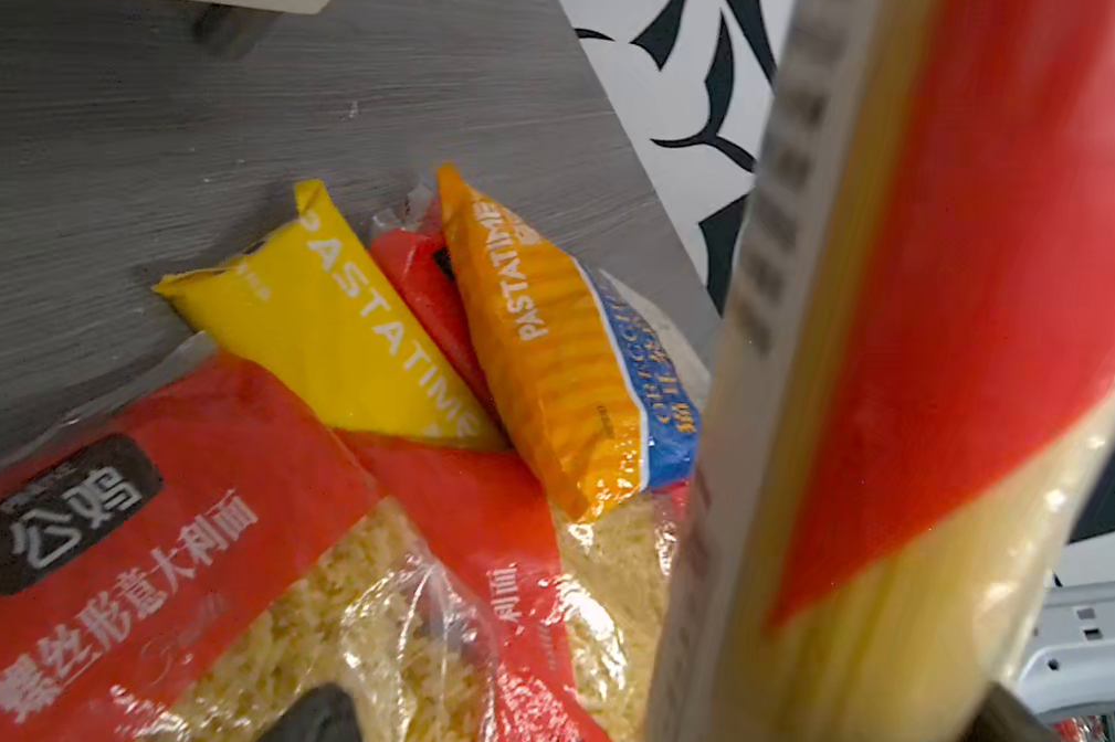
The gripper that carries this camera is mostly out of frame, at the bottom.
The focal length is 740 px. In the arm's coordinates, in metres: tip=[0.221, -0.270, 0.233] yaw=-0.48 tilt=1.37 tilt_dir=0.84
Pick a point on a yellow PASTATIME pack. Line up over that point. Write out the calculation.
Yellow PASTATIME pack: at (350, 349)
Spot straight below the gripper: (639, 729)
Error right in the image ≈ 0.026 m, after correcting for the viewing angle (in raw pixels, the point is left of the landing spot)
Error up in the image ≈ 0.187 m
Image right, in the arm's axes = (cos(yaw), sin(yaw)) = (cos(-0.48), sin(-0.48)) = (0.887, -0.462)
Image up, in the arm's axes = (-sin(yaw), cos(yaw)) = (0.462, 0.887)
Move = error right · image right + error up · image up = 0.026 · (0.887, -0.462) + 0.187 · (0.462, 0.887) = (0.109, 0.154) m
Goal = tip + move = (0.221, -0.270) + (0.109, 0.154) = (0.330, -0.116) m
Distance to move = √(0.109² + 0.154²) = 0.189 m
Already lined up (within 0.02 m)? 0.189 ≥ 0.02, so no
